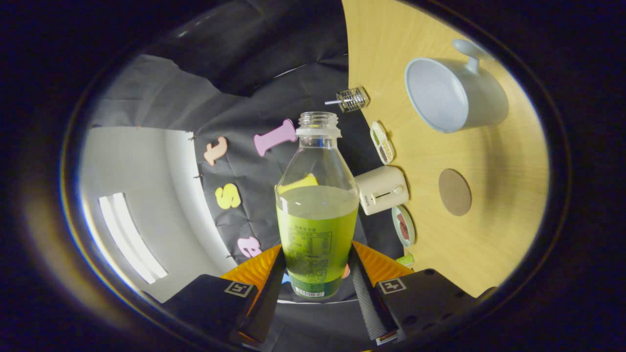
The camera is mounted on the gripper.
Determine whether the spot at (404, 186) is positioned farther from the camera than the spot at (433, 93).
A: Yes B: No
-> A
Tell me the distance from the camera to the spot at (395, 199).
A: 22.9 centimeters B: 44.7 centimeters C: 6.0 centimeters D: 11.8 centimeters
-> B
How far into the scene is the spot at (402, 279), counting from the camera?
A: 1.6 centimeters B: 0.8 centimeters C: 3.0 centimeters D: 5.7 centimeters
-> D
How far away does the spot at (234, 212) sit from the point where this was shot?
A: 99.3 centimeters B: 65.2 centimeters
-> A
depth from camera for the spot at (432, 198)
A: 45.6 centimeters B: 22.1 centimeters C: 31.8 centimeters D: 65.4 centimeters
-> C
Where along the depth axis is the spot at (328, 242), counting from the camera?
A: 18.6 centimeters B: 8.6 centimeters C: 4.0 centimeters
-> B
